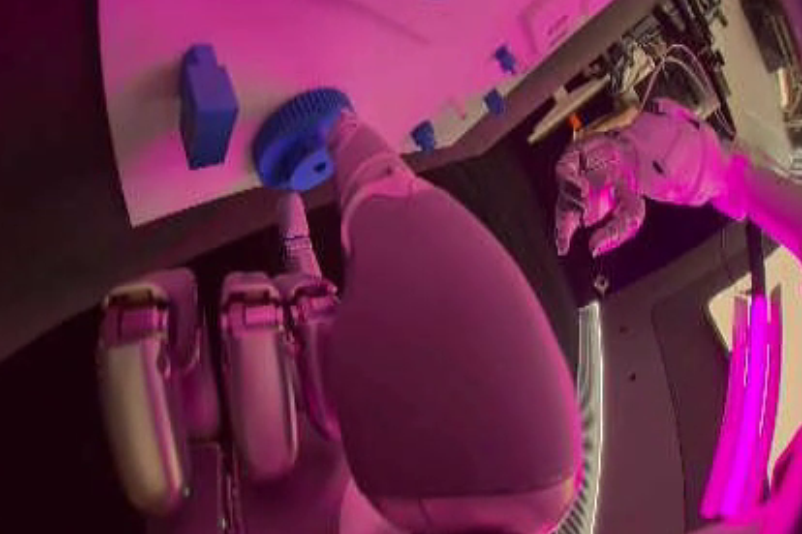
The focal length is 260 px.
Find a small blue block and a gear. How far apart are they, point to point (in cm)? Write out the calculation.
Small blue block: at (208, 105), depth ≈ 5.7 cm
Gear: at (303, 140), depth ≈ 11.5 cm
Gap across the image ≈ 1.6 cm
Depth gap = 11.5 - 5.7 = 5.8 cm
Total distance = √(gap across the image² + depth gap²) = √(1.6² + 5.8²) = 6.0 cm
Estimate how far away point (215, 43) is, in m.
0.065
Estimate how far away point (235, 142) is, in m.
0.109
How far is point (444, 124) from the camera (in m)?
0.270
